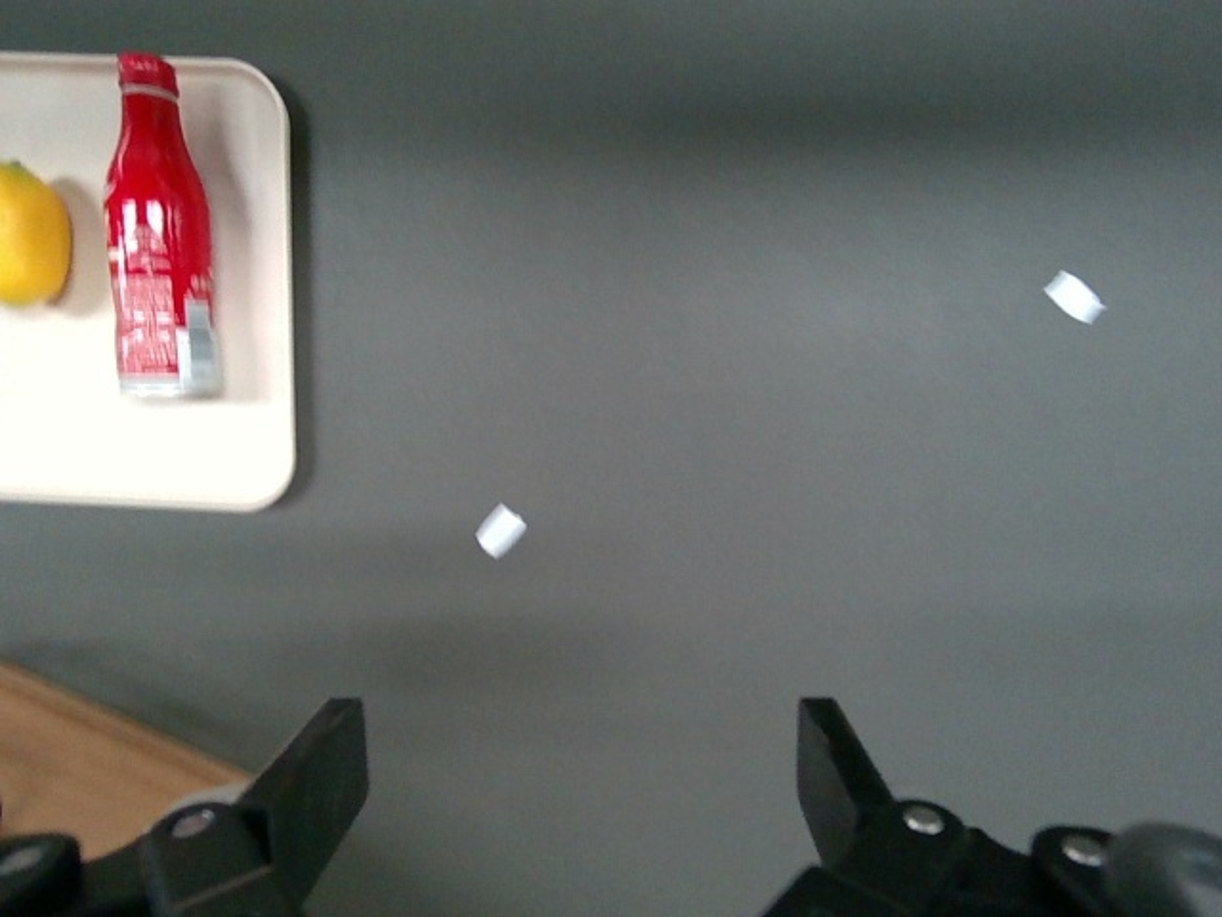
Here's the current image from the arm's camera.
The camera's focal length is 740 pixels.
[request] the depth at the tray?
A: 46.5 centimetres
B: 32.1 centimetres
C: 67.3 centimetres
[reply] A
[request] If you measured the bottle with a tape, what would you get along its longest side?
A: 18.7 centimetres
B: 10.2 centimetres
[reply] A
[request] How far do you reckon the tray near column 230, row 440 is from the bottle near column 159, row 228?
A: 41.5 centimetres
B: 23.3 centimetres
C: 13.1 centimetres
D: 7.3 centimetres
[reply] C
